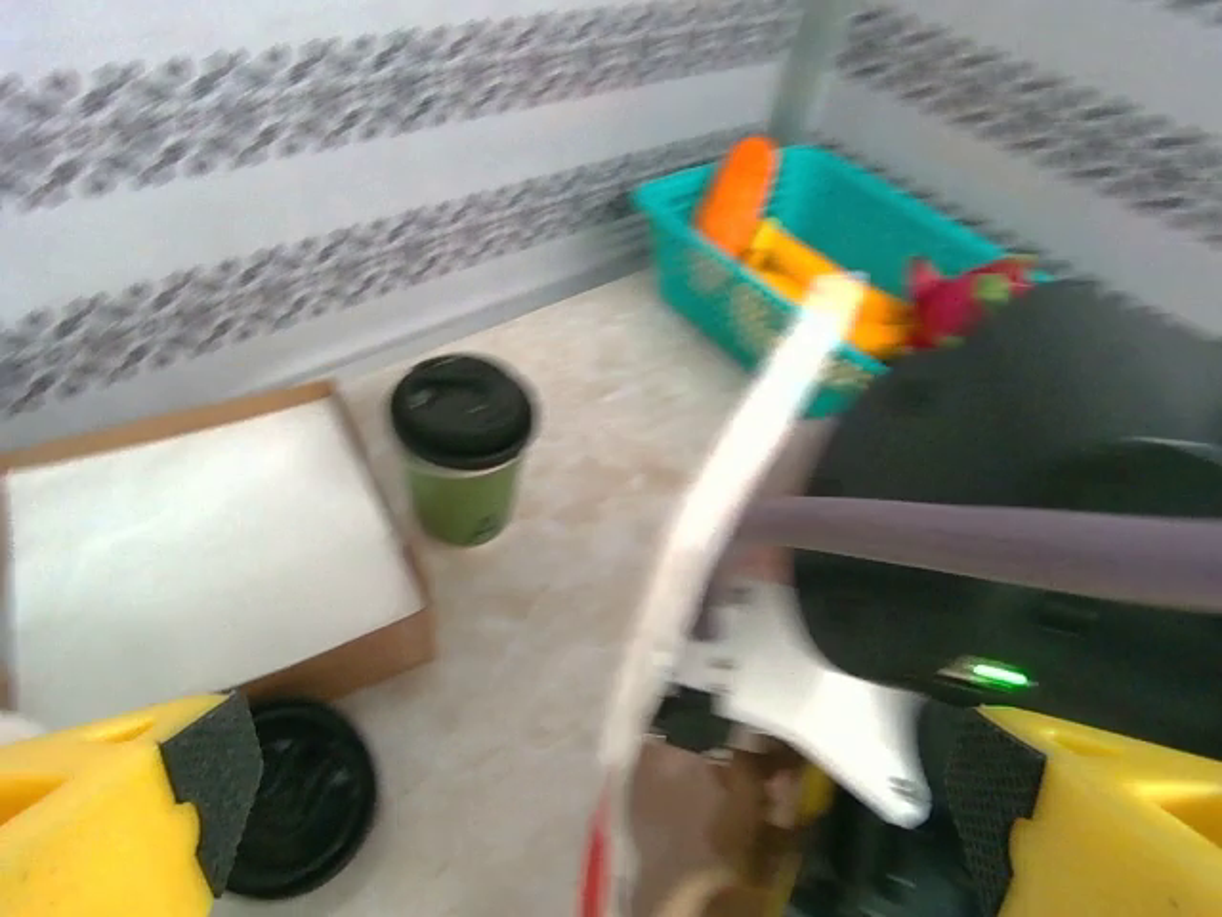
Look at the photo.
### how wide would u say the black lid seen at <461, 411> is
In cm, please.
8.2

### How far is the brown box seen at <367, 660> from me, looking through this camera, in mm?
414

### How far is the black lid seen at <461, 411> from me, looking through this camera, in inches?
16.9

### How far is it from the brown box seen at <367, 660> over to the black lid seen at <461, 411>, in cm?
14.7

